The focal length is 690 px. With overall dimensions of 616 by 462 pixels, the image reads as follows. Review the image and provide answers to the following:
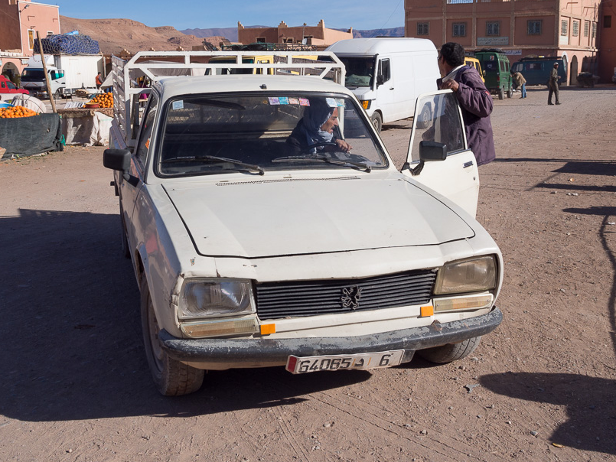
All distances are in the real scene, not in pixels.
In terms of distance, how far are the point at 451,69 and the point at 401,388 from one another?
3.29 metres

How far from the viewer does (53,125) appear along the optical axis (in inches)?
587

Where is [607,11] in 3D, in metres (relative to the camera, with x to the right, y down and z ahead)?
(27.78, -20.30, 62.97)

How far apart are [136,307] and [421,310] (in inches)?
99.9

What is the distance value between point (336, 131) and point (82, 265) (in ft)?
9.52

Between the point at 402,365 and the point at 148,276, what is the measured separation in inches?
63.1

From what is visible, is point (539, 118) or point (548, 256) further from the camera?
point (539, 118)

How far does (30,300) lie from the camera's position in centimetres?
544

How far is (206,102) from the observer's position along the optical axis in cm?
463

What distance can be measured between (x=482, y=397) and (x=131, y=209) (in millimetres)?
2595

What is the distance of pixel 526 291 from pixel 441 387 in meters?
1.88

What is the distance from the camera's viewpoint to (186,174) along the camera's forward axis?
168 inches

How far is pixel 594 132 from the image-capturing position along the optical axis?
57.5ft

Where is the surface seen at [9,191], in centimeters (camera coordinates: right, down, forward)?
(-447, -59, 1049)

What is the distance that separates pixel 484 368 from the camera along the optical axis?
413cm

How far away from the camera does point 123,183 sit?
556 centimetres

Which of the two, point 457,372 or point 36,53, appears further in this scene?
point 36,53

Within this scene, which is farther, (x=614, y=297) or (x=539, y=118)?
(x=539, y=118)

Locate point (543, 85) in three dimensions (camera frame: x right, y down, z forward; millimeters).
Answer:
(16618, -10275, 48204)

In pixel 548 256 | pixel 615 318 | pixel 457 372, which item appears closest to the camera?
pixel 457 372

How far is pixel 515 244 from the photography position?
685 centimetres

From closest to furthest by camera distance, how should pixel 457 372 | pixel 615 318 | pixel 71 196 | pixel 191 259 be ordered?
pixel 191 259, pixel 457 372, pixel 615 318, pixel 71 196

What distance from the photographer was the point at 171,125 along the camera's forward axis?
449 centimetres
